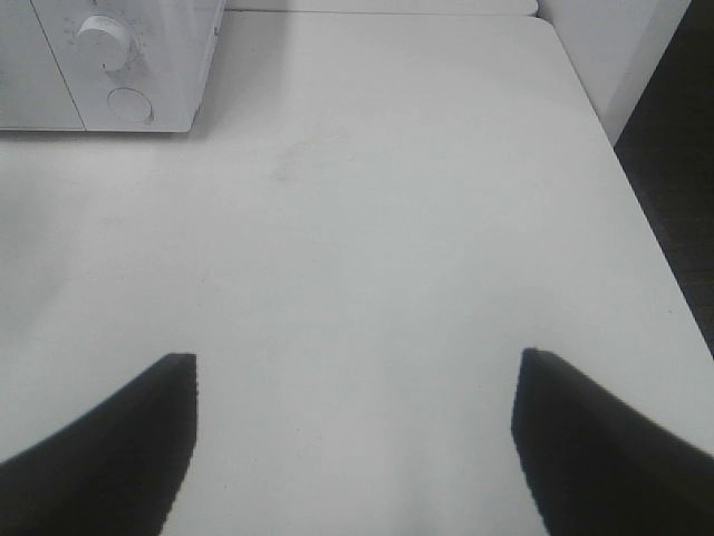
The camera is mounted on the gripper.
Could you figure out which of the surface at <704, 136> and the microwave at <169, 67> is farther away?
The surface at <704, 136>.
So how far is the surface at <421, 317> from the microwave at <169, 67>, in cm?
27.9 cm.
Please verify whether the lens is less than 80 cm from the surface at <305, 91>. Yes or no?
Yes.
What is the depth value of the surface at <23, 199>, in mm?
457 mm.
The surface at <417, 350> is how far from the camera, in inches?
14.9 in.
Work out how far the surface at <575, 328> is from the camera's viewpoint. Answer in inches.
15.6 in.
